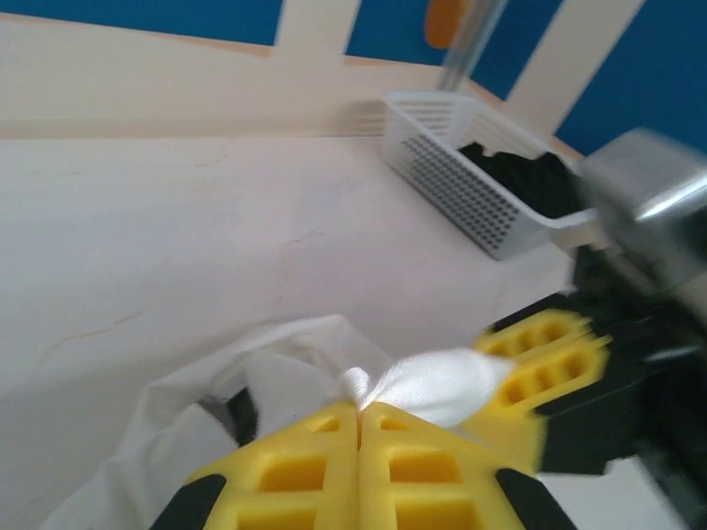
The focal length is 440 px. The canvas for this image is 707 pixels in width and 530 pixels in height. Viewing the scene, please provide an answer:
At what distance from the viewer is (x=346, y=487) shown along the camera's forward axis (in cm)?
6.1

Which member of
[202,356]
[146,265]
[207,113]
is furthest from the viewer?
[207,113]

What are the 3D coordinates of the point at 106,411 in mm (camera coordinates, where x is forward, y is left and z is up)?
(303, 174, -103)

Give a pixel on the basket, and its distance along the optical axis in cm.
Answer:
[454,166], 60.2 cm

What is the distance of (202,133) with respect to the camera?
617 millimetres

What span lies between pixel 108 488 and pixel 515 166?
0.556 metres

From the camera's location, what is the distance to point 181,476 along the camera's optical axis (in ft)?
0.811

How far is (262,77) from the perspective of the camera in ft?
2.022

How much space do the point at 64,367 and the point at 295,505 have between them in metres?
0.329

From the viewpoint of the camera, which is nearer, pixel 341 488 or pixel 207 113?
pixel 341 488

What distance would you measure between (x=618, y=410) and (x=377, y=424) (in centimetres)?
11.4

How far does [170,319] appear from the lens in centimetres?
37.4

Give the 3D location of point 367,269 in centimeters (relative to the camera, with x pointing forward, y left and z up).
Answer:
(51.2, -1.6, -0.7)

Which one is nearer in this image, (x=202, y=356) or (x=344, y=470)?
(x=344, y=470)

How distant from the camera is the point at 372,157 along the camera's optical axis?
73.2 centimetres

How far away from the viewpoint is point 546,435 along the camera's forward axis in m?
0.155

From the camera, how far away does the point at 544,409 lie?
0.503 ft

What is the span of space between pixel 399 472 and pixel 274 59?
0.638m
